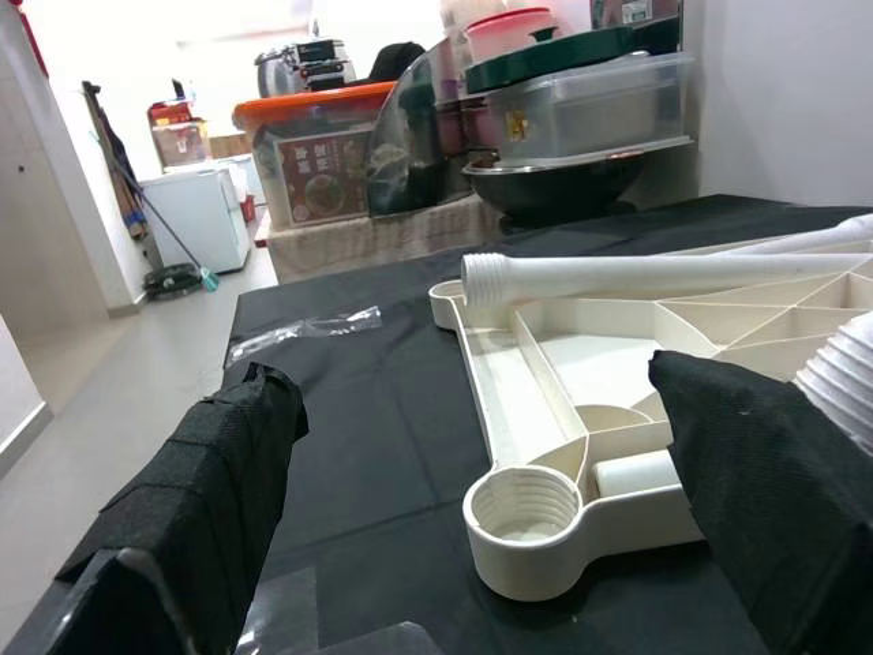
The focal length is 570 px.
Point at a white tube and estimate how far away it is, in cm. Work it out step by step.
Location: (495, 279)
Edge pixels: (463, 279), (790, 279)
Span in pixels = 790 − 463 = 327 px
Actual span ≈ 27.8 cm
Distance = focal length × actual span ÷ span in pixels = 570 × 27.8 ÷ 327 = 48.5 cm
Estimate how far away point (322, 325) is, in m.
0.596
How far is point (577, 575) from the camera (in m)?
0.246
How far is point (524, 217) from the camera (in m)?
1.036
